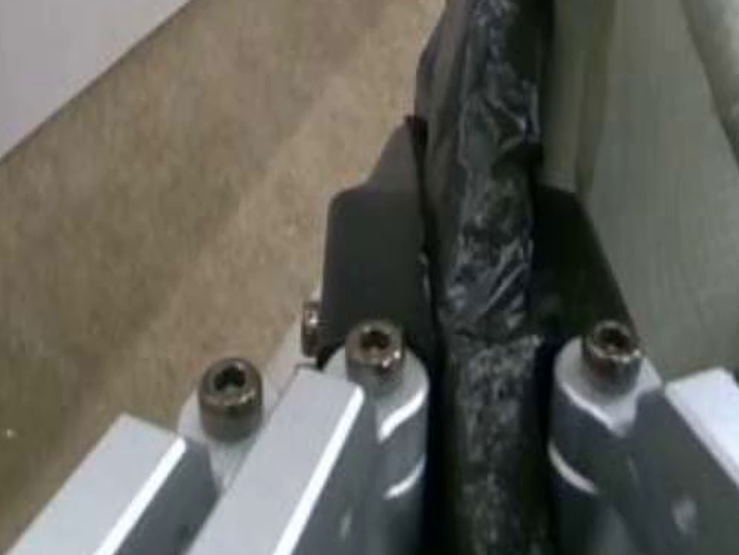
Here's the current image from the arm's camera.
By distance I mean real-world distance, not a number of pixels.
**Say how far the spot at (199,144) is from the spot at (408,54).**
roughly 295 mm

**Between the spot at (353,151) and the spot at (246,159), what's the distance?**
roughly 116 mm

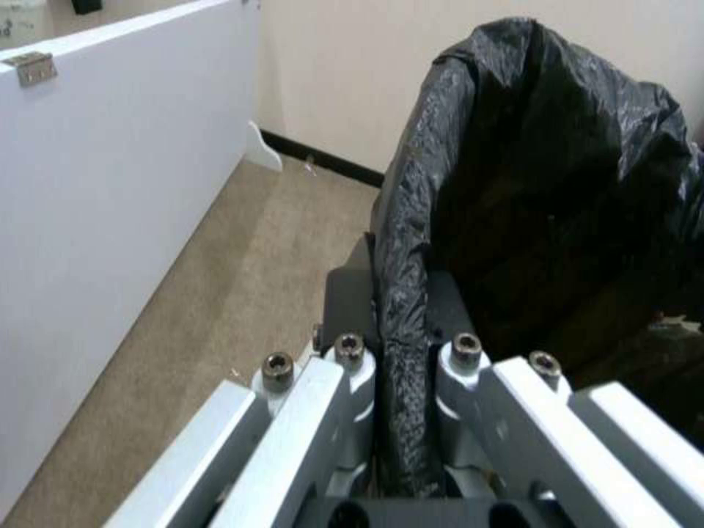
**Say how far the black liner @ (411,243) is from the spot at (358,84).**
roughly 1217 mm

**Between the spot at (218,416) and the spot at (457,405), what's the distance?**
roughly 54 mm

